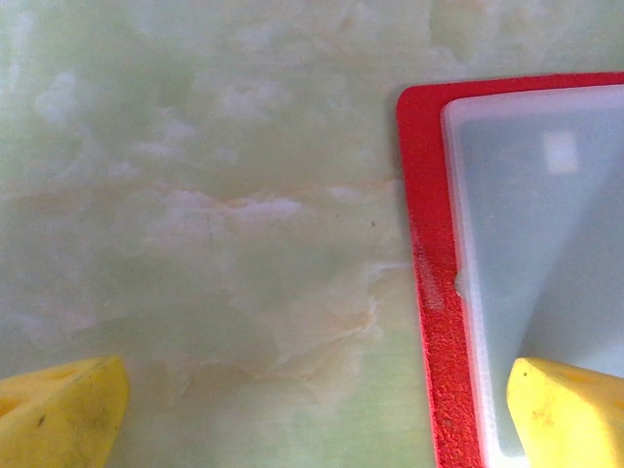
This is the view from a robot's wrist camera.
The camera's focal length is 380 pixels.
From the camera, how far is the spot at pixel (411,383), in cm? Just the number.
10.1

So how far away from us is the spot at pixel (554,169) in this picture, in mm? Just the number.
101

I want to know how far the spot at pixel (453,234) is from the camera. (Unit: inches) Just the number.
4.0

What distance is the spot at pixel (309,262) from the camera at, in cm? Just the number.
10.2

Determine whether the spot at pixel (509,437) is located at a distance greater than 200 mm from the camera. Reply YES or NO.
NO

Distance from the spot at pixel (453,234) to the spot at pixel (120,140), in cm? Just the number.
9.3

